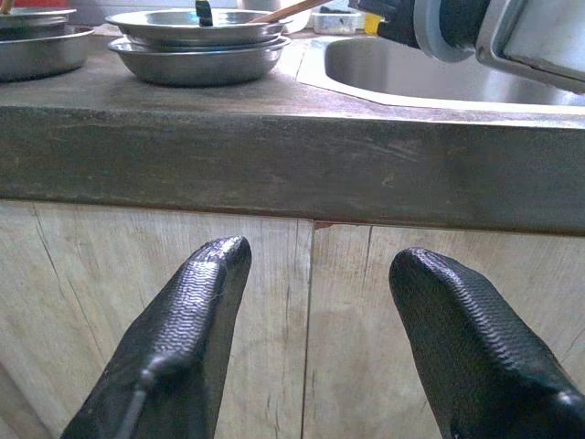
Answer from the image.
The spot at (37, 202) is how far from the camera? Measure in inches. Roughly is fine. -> Around 13 inches.
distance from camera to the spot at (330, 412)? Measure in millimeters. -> Around 573 millimeters.
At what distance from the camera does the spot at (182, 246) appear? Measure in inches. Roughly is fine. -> Around 15 inches.
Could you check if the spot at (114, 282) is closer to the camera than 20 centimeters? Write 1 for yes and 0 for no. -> 0
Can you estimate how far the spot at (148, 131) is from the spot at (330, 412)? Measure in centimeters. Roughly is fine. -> Around 50 centimeters.
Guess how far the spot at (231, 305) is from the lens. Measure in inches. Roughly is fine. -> Around 3 inches.
